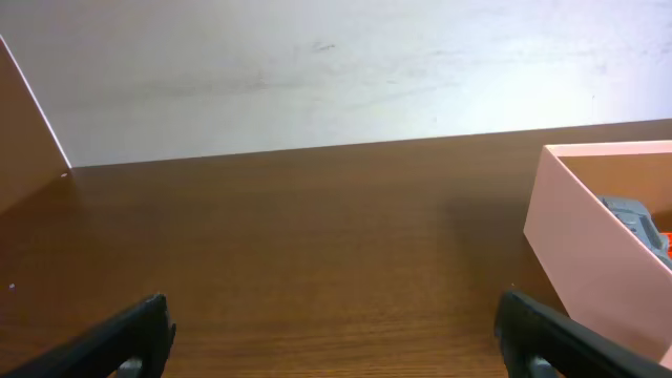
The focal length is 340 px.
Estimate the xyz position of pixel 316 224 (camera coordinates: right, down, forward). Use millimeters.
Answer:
(-25, 42, 419)

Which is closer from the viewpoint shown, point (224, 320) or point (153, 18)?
point (224, 320)

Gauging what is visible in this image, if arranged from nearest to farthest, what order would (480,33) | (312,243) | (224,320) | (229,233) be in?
(224,320) < (312,243) < (229,233) < (480,33)

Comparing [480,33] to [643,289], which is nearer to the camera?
[643,289]

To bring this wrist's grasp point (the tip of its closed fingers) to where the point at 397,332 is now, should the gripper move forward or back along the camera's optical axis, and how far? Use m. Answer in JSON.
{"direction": "forward", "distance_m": 0.183}

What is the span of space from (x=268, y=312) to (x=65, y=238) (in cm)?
33.2

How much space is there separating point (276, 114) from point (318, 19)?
17.2cm

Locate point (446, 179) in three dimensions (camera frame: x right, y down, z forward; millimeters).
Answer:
(155, -15, 481)

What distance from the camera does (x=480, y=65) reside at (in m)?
0.56

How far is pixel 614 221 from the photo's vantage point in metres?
0.22

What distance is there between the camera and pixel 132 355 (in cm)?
7.8

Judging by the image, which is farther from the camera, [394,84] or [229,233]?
[394,84]

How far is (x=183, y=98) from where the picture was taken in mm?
594

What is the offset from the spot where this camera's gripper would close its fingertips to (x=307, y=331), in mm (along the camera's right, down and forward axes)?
(-25, 86, 192)

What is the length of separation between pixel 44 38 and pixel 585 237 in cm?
78.1

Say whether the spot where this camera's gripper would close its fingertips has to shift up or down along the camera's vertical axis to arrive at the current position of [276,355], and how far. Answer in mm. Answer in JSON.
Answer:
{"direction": "down", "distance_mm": 98}

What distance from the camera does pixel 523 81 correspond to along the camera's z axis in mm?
565

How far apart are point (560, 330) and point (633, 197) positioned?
1.168ft

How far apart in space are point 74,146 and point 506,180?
758 mm

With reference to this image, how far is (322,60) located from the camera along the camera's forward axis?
0.56 m

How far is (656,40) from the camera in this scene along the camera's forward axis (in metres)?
0.53

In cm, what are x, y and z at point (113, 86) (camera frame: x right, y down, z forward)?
(-38.8, -17.9, 58.6)

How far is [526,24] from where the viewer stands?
52.2cm

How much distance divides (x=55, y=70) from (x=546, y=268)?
0.78 metres

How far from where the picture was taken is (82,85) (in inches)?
23.09

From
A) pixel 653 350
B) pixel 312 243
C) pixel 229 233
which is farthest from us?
pixel 229 233

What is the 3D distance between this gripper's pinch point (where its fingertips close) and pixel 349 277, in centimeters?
24.7
